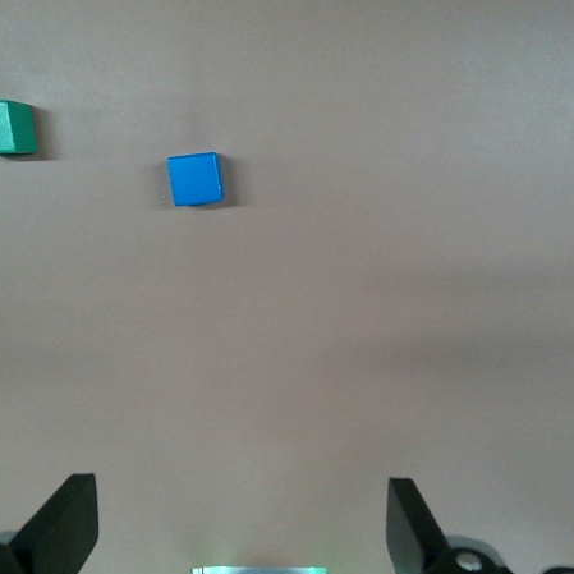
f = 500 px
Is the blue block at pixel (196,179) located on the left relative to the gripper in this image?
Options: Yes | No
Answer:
Yes
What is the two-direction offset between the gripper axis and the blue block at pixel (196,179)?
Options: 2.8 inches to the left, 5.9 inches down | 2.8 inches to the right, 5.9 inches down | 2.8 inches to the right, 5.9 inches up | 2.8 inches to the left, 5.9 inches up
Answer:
2.8 inches to the left, 5.9 inches up
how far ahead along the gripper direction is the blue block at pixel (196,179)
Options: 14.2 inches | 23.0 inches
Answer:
14.2 inches
